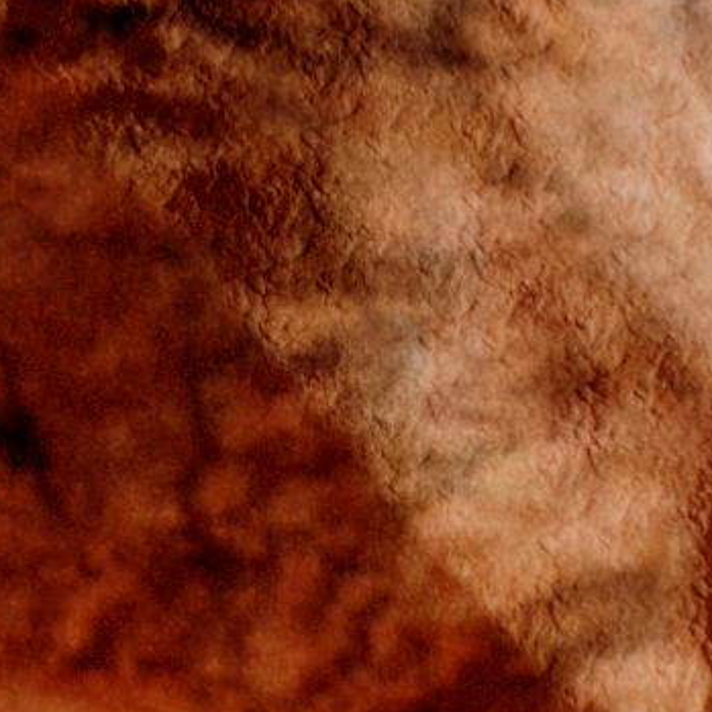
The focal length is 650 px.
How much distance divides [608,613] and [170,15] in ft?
7.13

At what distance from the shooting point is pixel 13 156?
76.2 inches

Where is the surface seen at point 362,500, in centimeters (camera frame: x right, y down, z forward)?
(2, 42, 182)

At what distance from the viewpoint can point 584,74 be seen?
7.55ft

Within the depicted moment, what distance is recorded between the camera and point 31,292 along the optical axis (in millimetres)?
1920

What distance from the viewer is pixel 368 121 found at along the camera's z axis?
2.09 meters

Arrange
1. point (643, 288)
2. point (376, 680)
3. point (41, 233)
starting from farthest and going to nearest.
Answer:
point (643, 288)
point (41, 233)
point (376, 680)

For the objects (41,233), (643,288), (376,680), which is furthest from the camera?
(643,288)

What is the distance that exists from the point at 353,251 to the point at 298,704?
53.1 inches

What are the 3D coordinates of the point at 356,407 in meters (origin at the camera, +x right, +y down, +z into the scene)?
(0.00, 0.16, 1.85)

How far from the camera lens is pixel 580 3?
2.37m

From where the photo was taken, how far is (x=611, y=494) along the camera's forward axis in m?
1.94

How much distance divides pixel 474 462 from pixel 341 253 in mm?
722

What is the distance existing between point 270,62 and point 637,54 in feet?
4.13

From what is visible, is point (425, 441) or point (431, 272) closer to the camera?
point (425, 441)

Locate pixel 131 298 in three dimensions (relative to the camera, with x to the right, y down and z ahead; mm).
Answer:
(-632, -146, 1894)

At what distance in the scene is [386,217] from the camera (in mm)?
2024

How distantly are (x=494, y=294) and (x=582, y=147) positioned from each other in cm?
61

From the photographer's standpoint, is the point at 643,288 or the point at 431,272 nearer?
the point at 431,272

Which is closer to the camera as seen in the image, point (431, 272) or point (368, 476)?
point (368, 476)

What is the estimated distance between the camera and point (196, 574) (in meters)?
1.86

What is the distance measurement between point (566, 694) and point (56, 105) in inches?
86.3

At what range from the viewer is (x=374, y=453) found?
1829 mm
